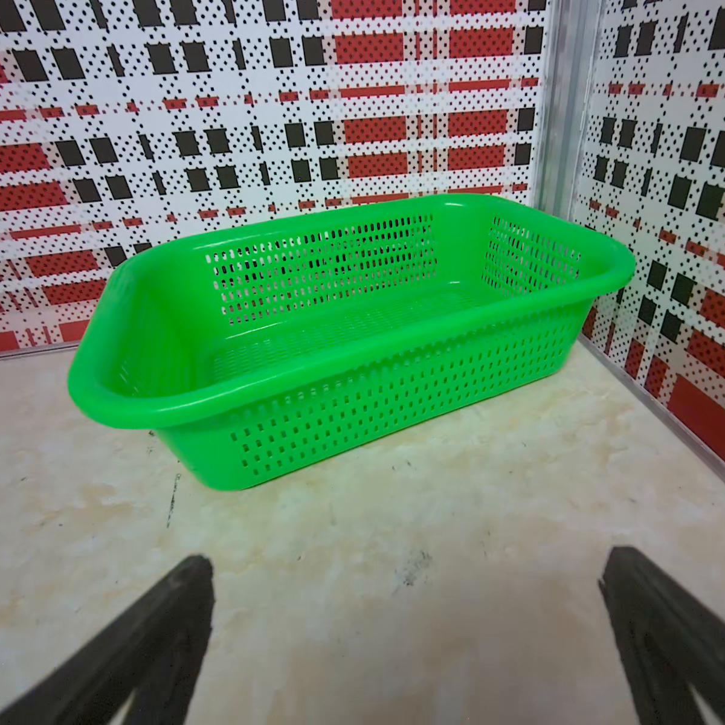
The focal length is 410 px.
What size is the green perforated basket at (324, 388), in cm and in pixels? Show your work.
Physical size ≈ 37.9 cm
Edges: (83, 412), (581, 226)
Size in pixels = √((581 − 83)² + (412 − 226)²) = 532 px
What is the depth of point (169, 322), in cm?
35.9
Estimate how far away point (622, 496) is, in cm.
26.0
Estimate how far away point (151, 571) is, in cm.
23.2
